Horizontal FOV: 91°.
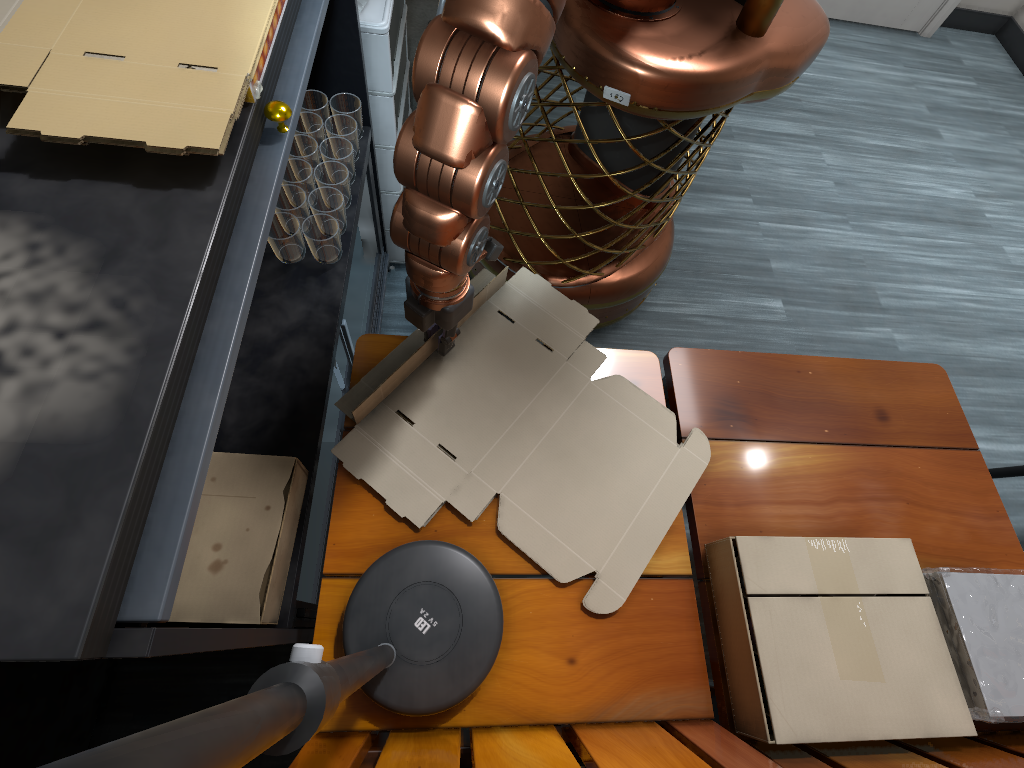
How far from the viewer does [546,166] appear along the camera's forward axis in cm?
131.1

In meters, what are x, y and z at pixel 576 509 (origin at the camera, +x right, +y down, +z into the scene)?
(0.084, 0.163, 0.659)

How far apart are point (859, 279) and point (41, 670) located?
208.5 centimetres

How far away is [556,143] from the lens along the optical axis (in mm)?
989

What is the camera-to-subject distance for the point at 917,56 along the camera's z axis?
2215 millimetres

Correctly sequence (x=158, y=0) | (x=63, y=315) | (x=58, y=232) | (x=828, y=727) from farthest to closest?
(x=828, y=727) → (x=158, y=0) → (x=58, y=232) → (x=63, y=315)

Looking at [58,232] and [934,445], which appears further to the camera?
[934,445]

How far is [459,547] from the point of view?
1.980ft

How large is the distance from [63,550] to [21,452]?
7.2 centimetres

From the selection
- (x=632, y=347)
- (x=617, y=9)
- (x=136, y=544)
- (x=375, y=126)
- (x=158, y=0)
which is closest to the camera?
(x=136, y=544)

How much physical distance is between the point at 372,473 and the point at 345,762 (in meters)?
0.29

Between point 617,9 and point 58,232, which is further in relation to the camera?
point 617,9

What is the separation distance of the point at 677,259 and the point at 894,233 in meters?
0.81

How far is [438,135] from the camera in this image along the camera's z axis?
41.6cm

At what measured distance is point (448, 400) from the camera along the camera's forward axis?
0.70 m

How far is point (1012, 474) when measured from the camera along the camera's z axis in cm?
119.3

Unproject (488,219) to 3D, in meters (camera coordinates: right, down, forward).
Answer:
(-0.024, -0.165, 0.510)

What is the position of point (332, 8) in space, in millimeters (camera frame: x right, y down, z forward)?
(-274, -572, 772)

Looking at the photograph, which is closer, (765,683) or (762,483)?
(765,683)

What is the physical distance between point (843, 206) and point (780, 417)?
1.34 metres

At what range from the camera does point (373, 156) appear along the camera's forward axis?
1.01m

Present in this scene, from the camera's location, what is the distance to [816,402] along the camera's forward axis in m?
0.79

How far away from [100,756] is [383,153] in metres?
1.11
